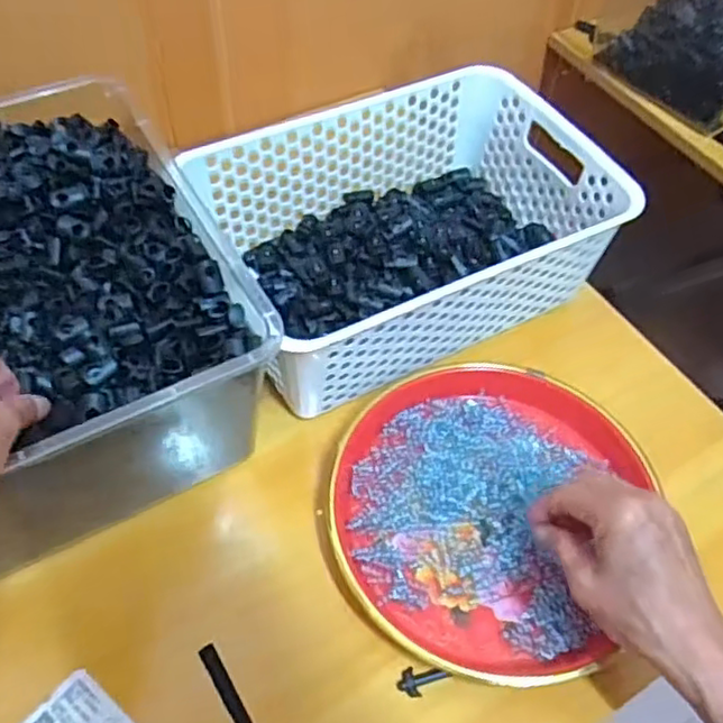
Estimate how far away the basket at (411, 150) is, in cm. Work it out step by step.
Edges: (268, 369), (644, 203)
Real size: about 32.7 cm
Apparent size = sqrt((644 - 268)^2 + (369 - 203)^2) = 411 px
Focal length: about 710 px
Depth = focal length * real size / apparent size = 710 * 32.7 / 411 = 56.5 cm
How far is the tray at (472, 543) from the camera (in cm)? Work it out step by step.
Edges: (329, 489), (656, 489)
Real size: about 22.4 cm
Apparent size = 656 - 329 = 327 px
Depth = focal length * real size / apparent size = 710 * 22.4 / 327 = 48.6 cm
